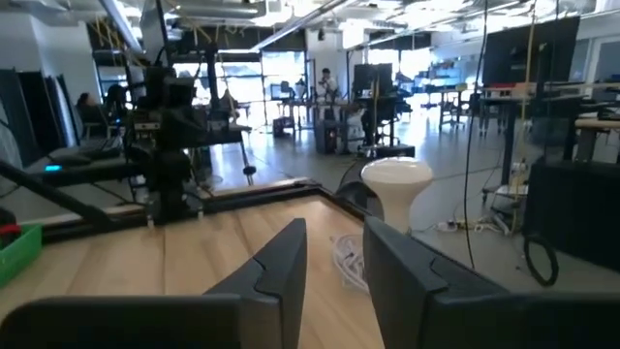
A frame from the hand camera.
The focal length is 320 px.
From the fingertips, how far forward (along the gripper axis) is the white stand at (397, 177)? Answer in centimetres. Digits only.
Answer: 26.9
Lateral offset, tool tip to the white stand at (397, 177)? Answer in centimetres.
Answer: right: 10.1
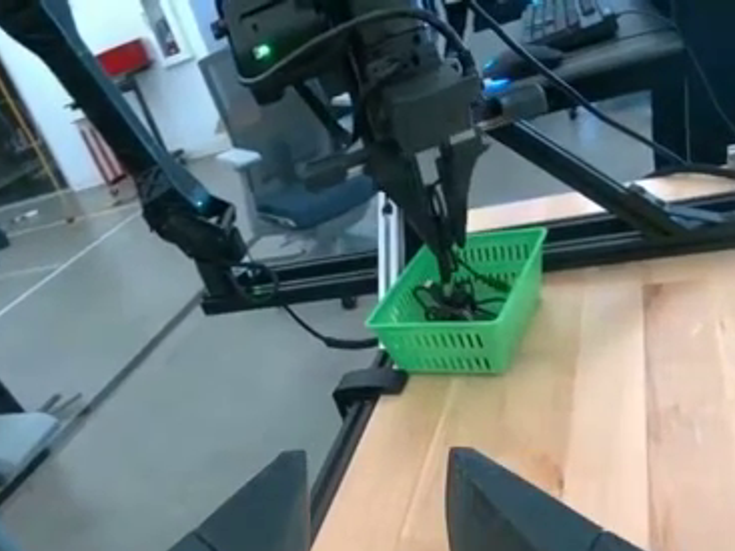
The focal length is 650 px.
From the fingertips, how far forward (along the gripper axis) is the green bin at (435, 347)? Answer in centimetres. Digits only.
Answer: 38.4
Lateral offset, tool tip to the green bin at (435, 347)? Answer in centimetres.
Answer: right: 7.8
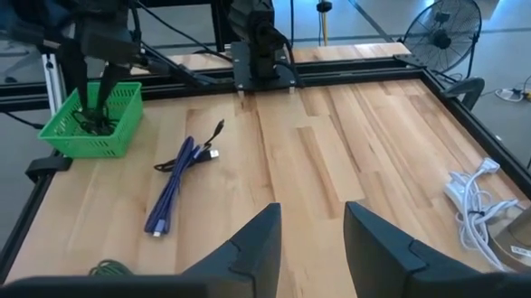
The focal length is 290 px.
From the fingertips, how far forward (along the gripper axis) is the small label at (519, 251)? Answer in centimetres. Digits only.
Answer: 21.1
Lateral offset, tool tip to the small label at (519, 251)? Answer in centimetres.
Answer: right: 28.5
